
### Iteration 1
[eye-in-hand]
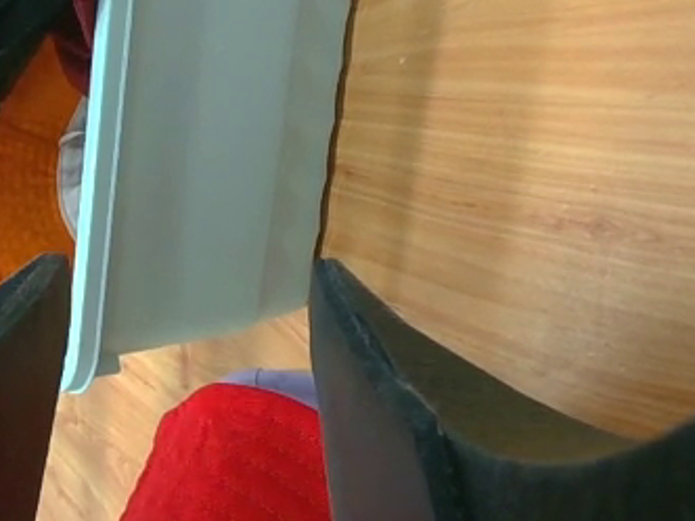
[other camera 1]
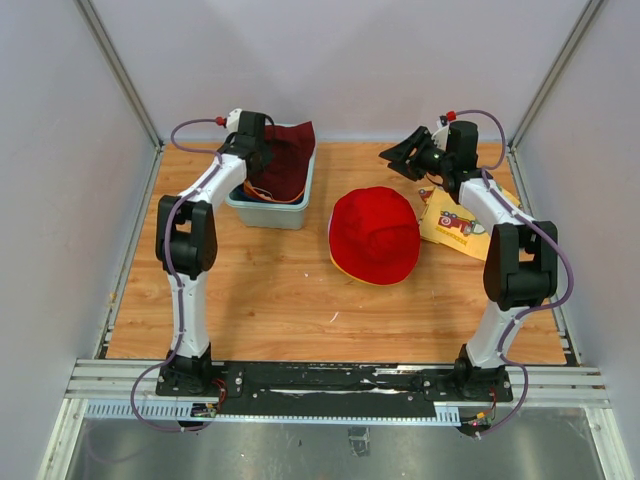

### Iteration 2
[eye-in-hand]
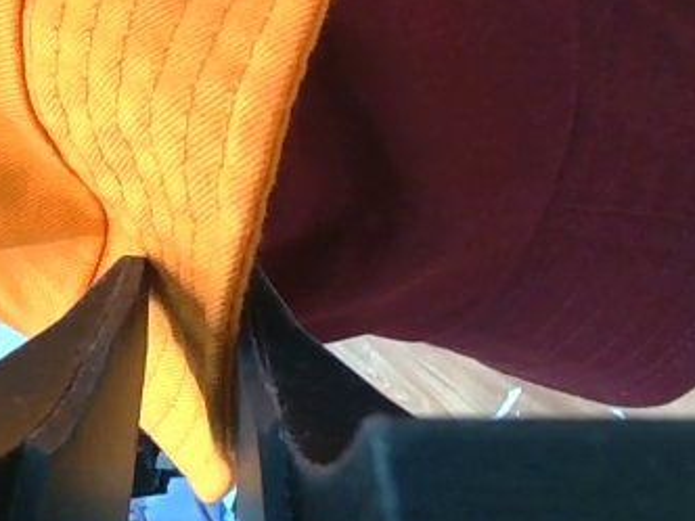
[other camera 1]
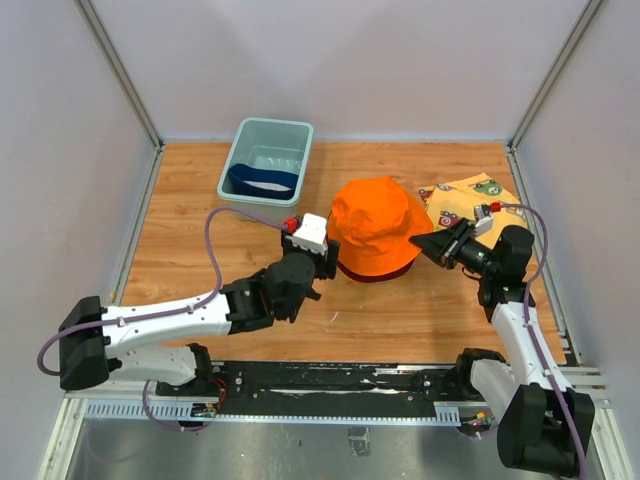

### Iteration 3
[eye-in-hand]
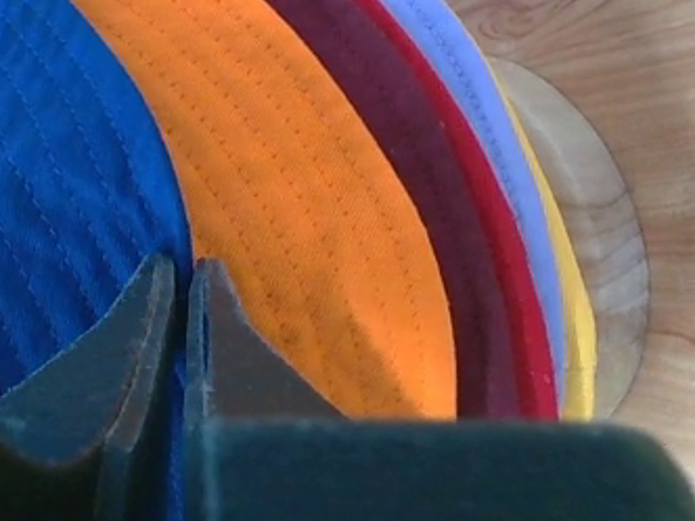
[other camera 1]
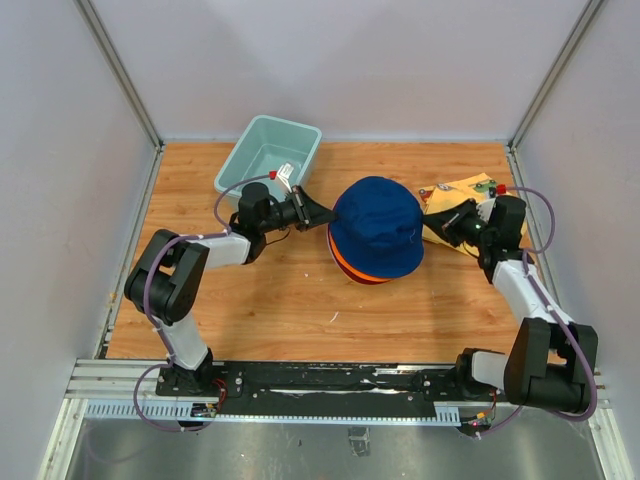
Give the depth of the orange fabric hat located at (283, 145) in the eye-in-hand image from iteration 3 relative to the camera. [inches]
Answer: About 6.4in
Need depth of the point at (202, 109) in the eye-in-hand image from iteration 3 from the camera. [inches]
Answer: About 6.2in
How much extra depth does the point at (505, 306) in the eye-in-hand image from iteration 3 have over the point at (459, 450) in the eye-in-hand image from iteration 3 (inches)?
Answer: About 5.7in
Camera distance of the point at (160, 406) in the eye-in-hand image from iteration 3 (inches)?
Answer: About 3.4in
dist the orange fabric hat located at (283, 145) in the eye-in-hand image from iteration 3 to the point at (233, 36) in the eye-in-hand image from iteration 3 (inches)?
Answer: About 1.0in
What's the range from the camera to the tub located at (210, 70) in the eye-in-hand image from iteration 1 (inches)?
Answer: About 13.9in
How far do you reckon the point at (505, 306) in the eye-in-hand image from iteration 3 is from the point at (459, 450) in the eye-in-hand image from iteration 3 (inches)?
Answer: About 5.8in
